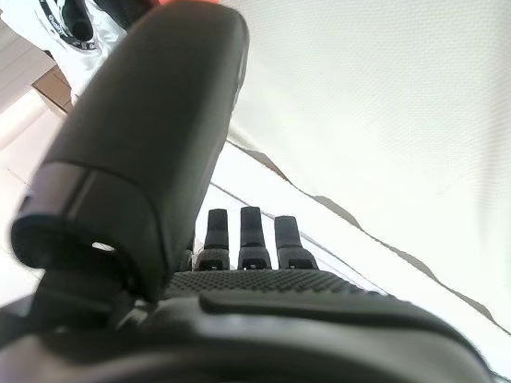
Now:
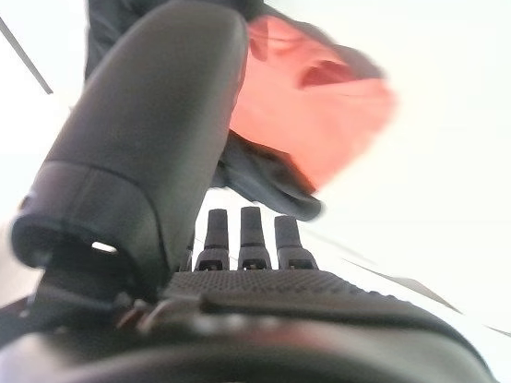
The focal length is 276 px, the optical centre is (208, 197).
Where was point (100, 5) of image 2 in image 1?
out of view
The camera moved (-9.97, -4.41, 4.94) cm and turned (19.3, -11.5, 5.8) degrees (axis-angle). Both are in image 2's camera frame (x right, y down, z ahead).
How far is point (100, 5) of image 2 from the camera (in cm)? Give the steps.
Same point in image 1: out of view, so can't triangulate
Estimated depth ≈ 36.7 cm
